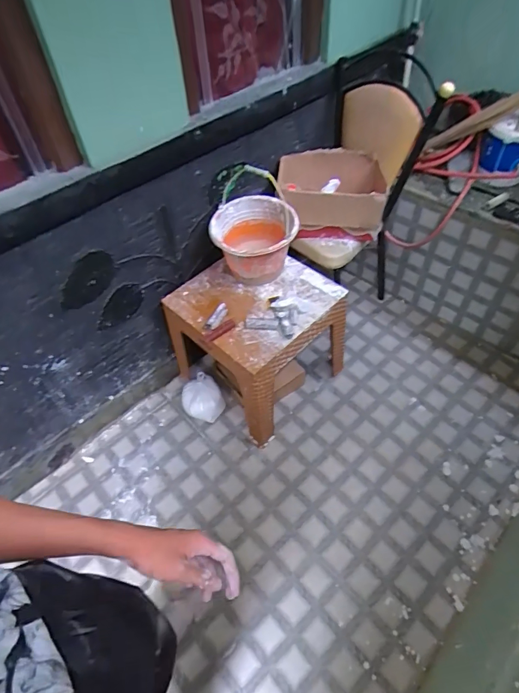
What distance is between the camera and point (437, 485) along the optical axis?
1.406m

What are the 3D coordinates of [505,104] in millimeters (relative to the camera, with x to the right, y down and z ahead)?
(766, -752, 1298)

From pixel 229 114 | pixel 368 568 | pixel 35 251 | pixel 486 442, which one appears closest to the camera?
pixel 35 251

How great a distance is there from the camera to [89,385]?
4.676ft

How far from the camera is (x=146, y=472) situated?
59.54 inches

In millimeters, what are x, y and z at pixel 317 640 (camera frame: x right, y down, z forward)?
(164, 835, 1186)

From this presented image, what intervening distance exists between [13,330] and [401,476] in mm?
1291

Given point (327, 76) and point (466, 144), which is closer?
point (327, 76)

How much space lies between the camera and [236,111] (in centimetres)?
112.8

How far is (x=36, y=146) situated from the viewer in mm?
1028

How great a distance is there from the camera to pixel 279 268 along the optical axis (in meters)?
1.387

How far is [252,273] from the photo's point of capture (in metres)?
1.334

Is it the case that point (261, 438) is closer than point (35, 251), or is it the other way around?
point (35, 251)

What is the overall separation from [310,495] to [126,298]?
0.899m

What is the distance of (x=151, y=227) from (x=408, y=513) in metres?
1.214

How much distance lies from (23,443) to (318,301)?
3.525 ft

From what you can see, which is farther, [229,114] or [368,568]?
[368,568]

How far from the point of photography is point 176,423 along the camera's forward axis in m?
1.586

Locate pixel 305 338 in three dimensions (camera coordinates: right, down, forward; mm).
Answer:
(143, -25, 1310)

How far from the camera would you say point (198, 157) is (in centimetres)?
118.2

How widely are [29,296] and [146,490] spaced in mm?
761

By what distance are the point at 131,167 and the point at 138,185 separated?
0.251 ft

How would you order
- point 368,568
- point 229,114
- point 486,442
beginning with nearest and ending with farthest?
point 229,114
point 368,568
point 486,442
